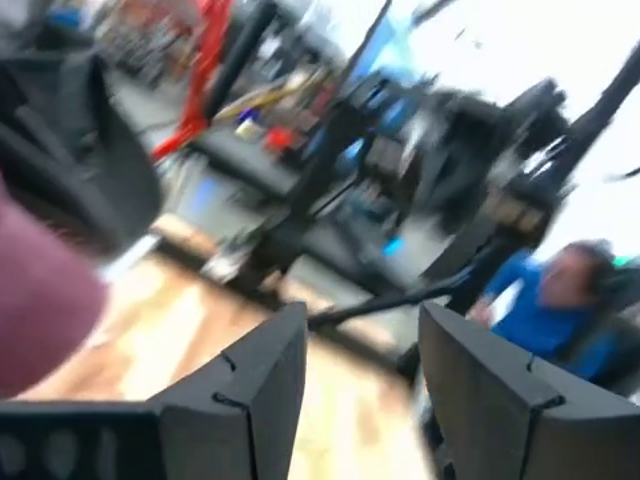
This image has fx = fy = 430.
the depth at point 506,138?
37.2 cm
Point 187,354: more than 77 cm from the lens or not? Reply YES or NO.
NO
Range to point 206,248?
75.2 cm
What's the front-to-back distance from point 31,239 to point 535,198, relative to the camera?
13.9 cm
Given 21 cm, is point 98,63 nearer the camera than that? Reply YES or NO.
NO
